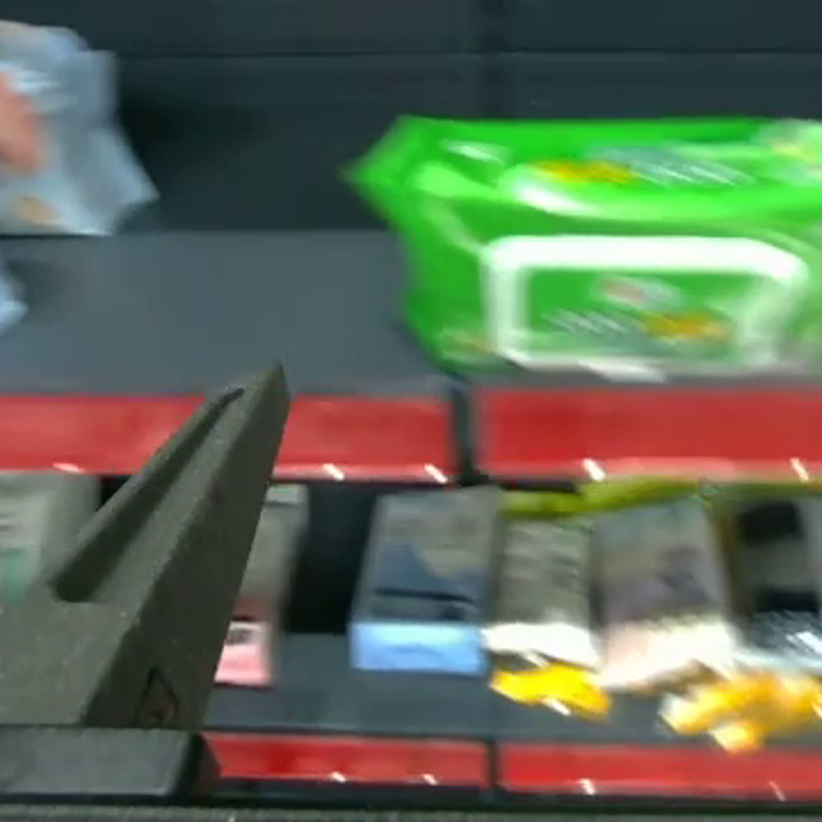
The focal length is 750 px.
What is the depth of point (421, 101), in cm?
56.6
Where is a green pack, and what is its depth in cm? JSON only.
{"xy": [656, 247], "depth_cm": 28.1}
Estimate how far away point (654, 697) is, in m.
0.655
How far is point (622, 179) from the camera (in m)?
0.284
